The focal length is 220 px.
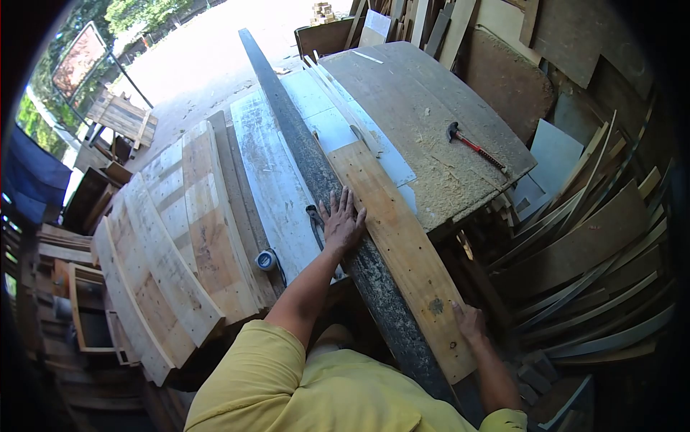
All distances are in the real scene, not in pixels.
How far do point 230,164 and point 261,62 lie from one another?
2.428 feet

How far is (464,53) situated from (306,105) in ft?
4.188

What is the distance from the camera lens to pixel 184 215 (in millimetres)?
576

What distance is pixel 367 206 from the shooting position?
619 millimetres

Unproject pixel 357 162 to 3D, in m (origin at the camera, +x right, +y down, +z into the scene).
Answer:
(0.038, -0.175, 0.675)

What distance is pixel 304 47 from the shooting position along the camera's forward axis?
5.194 ft

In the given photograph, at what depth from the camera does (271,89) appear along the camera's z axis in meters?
0.859

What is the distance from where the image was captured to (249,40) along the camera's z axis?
116.0 centimetres

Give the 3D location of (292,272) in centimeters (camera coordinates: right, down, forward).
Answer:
(-14.2, 14.4, 59.1)

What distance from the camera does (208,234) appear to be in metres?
0.546

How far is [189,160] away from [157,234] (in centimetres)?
29.3

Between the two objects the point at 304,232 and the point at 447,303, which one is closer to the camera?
the point at 447,303

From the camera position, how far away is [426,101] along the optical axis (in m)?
0.788

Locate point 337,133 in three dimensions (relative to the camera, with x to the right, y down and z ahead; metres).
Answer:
(-0.024, -0.298, 0.743)

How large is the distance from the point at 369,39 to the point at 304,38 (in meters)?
0.585

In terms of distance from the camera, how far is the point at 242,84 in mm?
2279

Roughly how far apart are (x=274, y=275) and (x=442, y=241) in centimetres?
106.5

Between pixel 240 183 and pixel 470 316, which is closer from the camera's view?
pixel 470 316

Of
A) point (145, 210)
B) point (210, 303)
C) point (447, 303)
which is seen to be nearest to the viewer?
point (210, 303)

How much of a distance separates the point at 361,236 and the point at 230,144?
25.74 inches

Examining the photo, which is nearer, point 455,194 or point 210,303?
point 210,303

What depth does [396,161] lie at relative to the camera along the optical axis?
0.692m

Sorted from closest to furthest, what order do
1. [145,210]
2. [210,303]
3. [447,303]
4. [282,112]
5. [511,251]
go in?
1. [210,303]
2. [447,303]
3. [145,210]
4. [282,112]
5. [511,251]
